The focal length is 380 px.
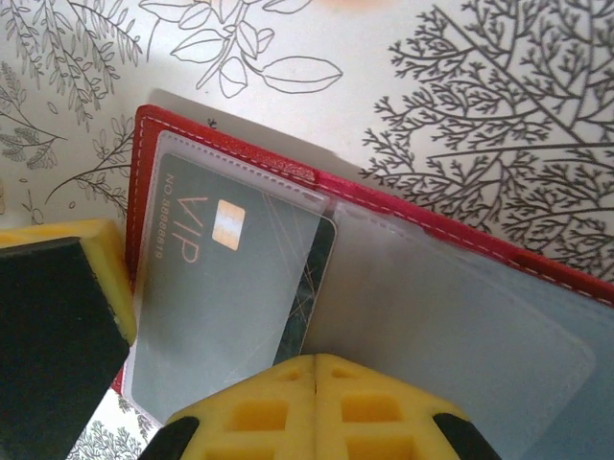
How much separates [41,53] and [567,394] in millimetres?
177

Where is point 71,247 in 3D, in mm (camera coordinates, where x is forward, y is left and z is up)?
(84, 54, -4)

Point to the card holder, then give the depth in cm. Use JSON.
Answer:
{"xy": [144, 163], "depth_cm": 10.8}

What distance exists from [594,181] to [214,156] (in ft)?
0.268

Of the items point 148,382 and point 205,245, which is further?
point 148,382

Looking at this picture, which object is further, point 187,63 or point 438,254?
point 187,63

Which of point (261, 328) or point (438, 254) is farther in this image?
point (261, 328)

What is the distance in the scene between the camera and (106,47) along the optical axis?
0.368 feet

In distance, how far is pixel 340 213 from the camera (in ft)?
0.279

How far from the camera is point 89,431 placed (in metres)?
0.159

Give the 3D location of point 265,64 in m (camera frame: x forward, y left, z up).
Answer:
(0.090, 0.011, 0.040)

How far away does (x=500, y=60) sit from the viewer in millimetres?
69

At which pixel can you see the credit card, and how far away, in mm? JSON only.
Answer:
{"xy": [221, 287], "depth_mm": 104}

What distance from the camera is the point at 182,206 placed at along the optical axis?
104mm

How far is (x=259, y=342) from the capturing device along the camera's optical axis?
10.2cm

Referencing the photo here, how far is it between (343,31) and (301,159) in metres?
0.029

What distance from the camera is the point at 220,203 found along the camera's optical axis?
0.098m

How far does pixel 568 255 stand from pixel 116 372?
112 mm

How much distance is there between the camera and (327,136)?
3.40 inches
